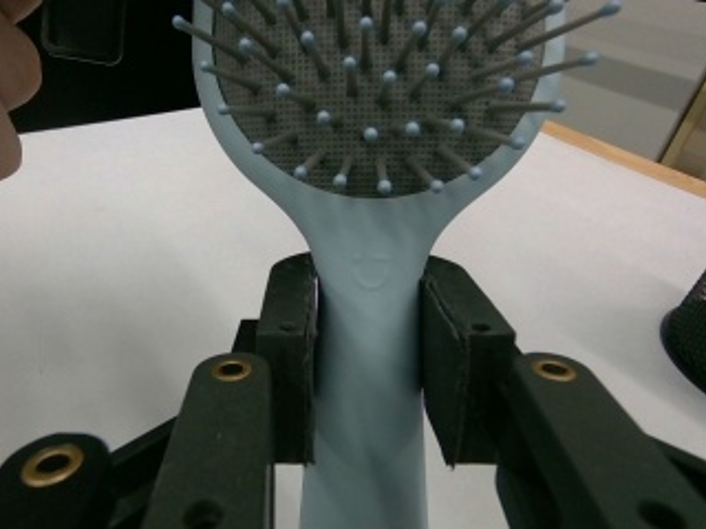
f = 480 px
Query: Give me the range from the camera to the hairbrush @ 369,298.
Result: 9 centimeters.
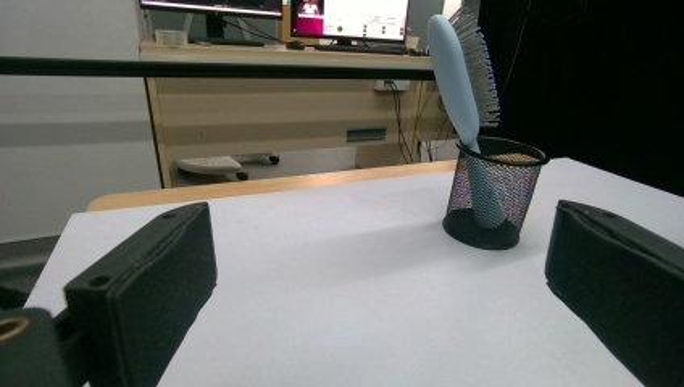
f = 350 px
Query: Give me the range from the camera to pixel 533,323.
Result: 27 centimeters.
